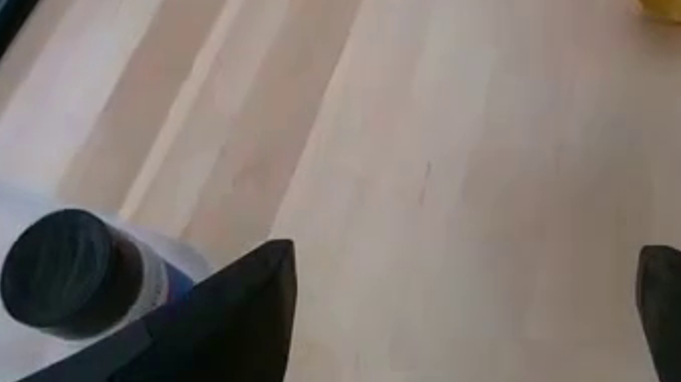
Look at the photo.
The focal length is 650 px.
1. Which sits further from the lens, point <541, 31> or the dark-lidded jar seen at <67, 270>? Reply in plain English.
That would be point <541, 31>.
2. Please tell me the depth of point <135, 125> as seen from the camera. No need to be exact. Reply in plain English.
About 418 mm.
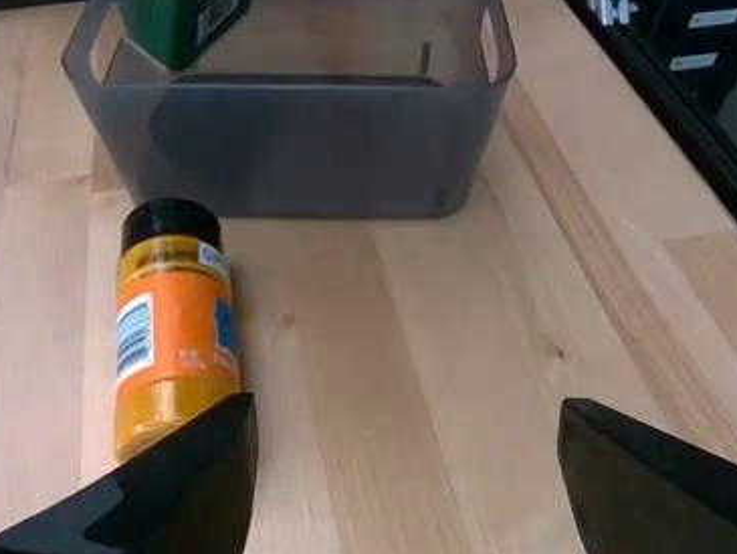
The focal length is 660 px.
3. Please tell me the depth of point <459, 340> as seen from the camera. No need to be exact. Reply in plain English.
About 298 mm.
